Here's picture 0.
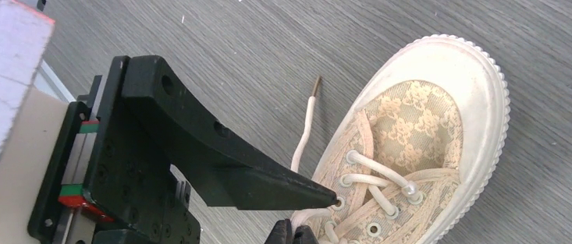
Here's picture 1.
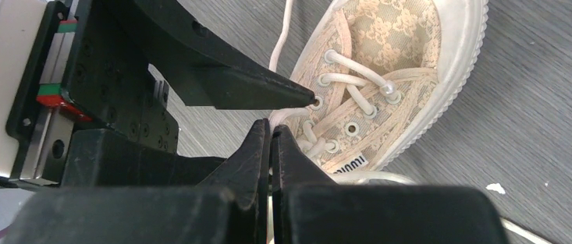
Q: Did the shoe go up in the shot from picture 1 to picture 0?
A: no
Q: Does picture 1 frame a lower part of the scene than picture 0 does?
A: yes
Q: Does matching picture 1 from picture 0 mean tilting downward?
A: yes
